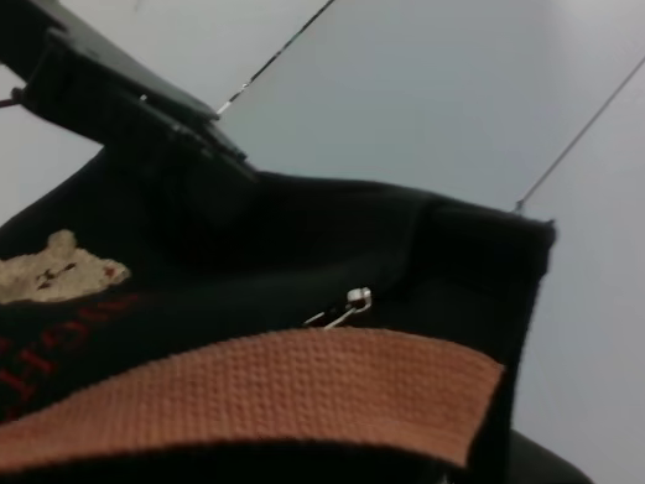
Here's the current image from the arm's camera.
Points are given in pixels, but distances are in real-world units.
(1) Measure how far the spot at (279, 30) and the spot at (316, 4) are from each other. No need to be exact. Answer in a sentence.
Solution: The Euclidean distance from the spot at (279, 30) to the spot at (316, 4) measures 0.06 meters.
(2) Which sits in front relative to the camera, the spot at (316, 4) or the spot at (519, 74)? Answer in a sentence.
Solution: Comparing the spot at (316, 4) and the spot at (519, 74), the smaller distance from the camera belongs to the spot at (519, 74).
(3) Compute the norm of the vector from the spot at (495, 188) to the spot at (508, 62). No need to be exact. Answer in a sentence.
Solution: The straight-line distance between the spot at (495, 188) and the spot at (508, 62) is 0.16 meters.
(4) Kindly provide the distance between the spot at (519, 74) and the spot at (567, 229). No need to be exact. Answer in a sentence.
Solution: The Euclidean distance from the spot at (519, 74) to the spot at (567, 229) measures 0.19 meters.
